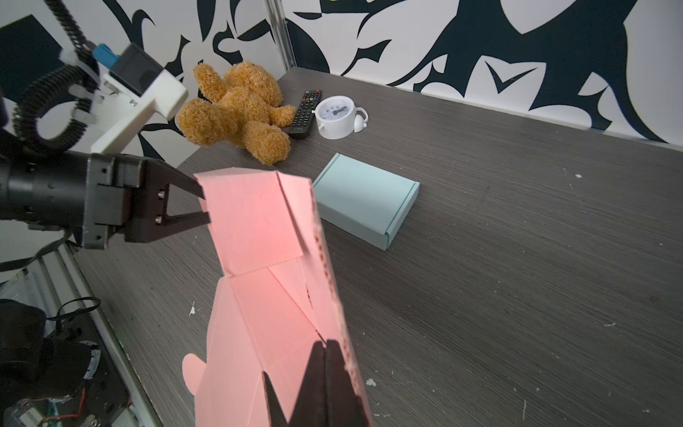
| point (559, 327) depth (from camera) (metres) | 0.272 |
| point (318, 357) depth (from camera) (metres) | 0.081 |
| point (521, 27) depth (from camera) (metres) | 0.409 |
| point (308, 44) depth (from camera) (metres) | 0.699 |
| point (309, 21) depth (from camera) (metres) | 0.650 |
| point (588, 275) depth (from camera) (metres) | 0.294 |
